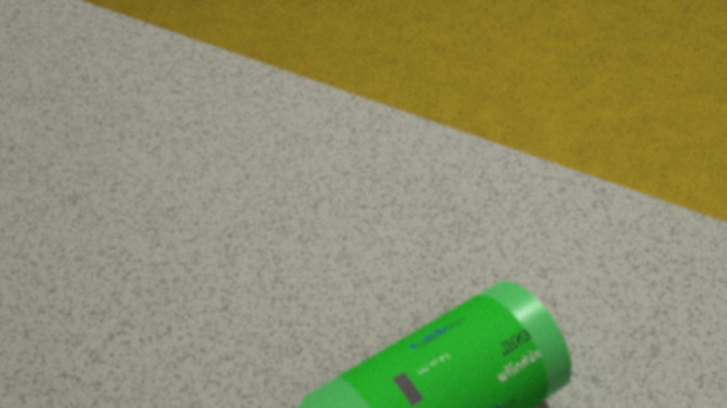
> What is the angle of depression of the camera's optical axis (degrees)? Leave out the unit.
44
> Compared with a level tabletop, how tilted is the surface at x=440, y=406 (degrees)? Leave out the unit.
37
